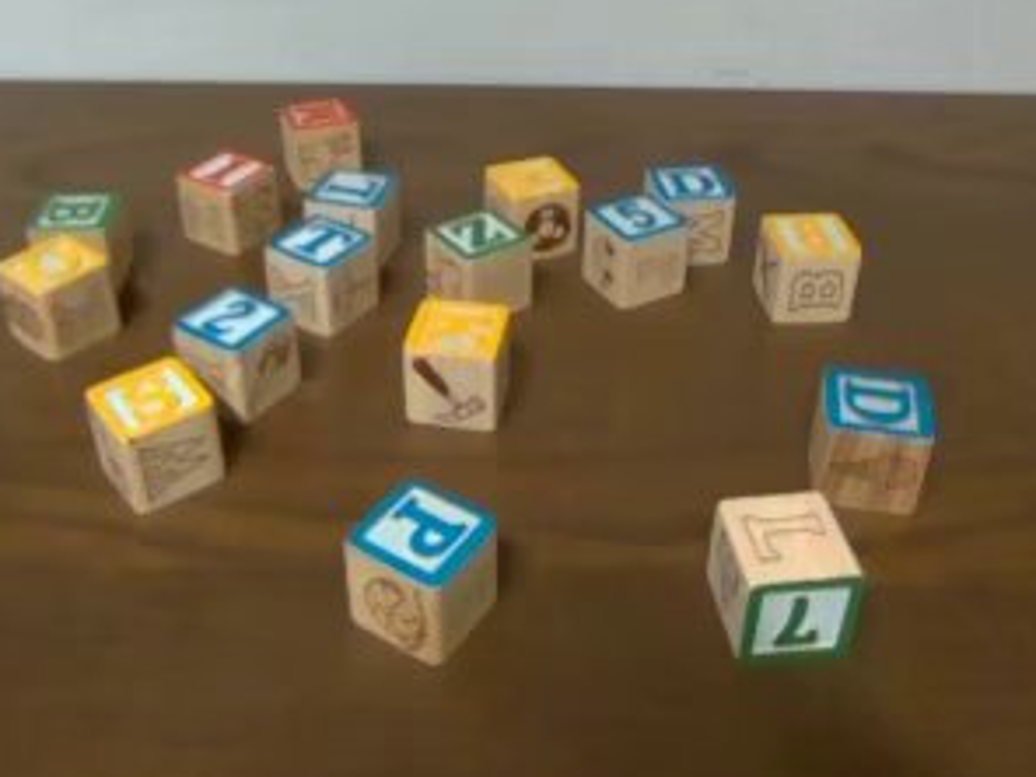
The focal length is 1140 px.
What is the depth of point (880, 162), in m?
0.537
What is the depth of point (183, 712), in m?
0.281
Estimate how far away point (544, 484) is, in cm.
35.1
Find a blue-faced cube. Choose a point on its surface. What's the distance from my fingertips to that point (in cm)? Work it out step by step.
Where the fingertips would meet: pixel (484, 692), depth ≈ 9.5 cm
Blue-faced cube: pixel (421, 544), depth ≈ 28.8 cm
Forward = object depth - fingertip depth = 28.8 - 9.5 = 19.3 cm
Right of the fingertips ≈ -1.6 cm
Down from the fingertips ≈ 3.3 cm
Distance = √(forward² + right² + down²) = √(19.3² + (-1.6)² + 3.3²) = 19.6 cm
